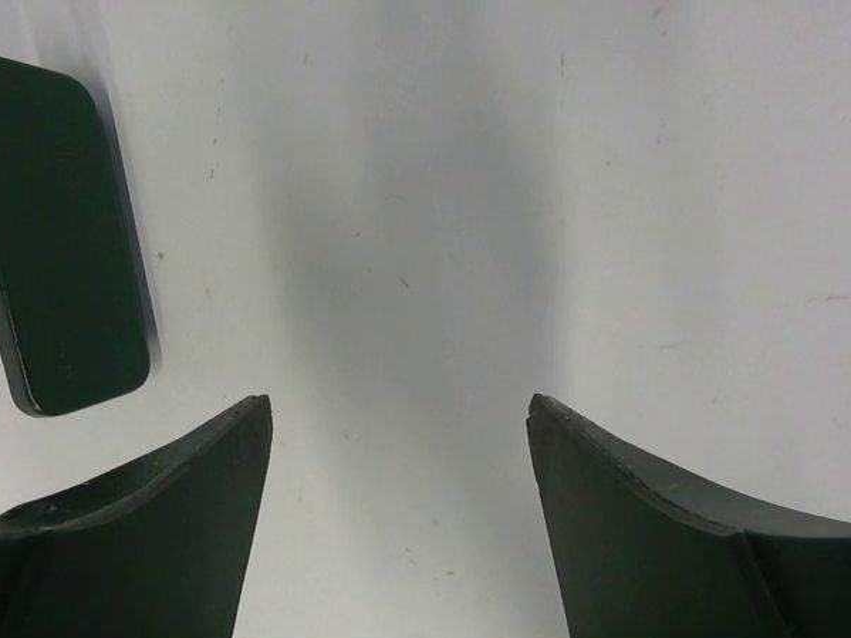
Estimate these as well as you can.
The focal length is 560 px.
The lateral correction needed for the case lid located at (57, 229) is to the left.
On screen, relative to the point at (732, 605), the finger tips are higher.
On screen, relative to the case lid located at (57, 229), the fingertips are lower.
